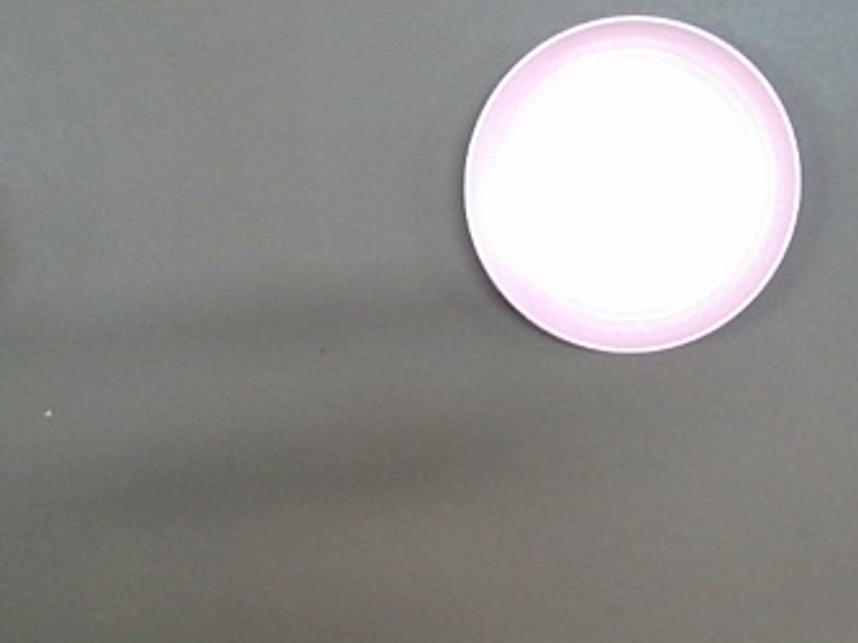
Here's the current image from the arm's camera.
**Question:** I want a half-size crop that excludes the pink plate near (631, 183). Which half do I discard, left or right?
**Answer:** right

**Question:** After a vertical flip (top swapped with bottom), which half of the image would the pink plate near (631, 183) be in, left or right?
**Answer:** right

